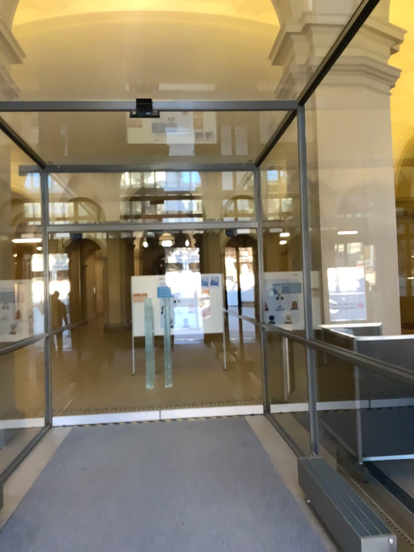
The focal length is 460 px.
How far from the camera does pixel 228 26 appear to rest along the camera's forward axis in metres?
2.89

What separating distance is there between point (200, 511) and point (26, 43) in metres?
3.41

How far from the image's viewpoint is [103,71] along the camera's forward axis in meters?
3.45

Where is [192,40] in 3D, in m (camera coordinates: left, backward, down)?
(0.09, -3.05, -1.51)

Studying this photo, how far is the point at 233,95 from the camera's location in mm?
3980

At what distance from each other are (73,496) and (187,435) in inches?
60.3

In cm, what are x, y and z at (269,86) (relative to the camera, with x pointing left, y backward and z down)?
(-53, -384, -153)

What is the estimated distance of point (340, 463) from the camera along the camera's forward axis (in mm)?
4121

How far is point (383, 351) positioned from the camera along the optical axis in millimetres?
4109

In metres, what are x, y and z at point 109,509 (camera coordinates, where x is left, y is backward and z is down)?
(0.70, -3.38, 1.75)

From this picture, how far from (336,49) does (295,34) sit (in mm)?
366

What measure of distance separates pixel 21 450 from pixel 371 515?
11.1ft

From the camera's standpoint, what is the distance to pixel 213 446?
4551mm

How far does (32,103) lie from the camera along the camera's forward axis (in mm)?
3914

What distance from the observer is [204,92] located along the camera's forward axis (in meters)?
3.89

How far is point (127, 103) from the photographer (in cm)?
399

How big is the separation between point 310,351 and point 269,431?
1.43m

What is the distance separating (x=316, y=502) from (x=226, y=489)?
0.86 m
